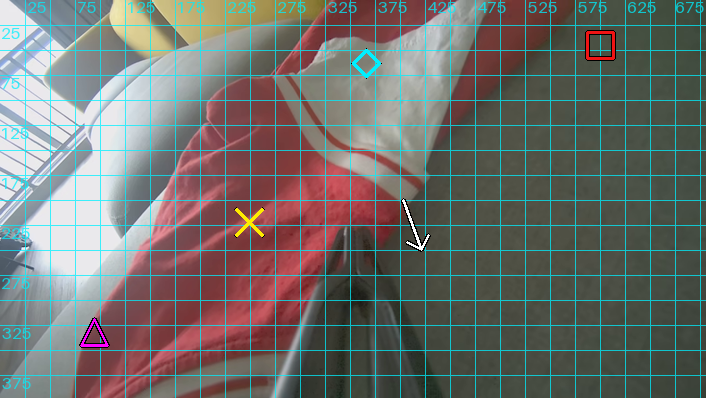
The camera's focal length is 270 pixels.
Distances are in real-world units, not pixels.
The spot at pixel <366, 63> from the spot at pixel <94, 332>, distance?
The distance of the spot at pixel <366, 63> from the spot at pixel <94, 332> is about 23.6 centimetres.

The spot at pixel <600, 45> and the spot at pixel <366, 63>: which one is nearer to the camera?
Between the spot at pixel <600, 45> and the spot at pixel <366, 63>, the one that comes first in depth is the spot at pixel <600, 45>.

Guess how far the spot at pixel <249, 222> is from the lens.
In this image, the depth of the spot at pixel <249, 222> is roughly 14.0 centimetres.

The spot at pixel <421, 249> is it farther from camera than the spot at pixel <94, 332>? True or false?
false

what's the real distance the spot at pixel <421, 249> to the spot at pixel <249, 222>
The estimated distance from the spot at pixel <249, 222> to the spot at pixel <421, 249> is 8.7 centimetres.

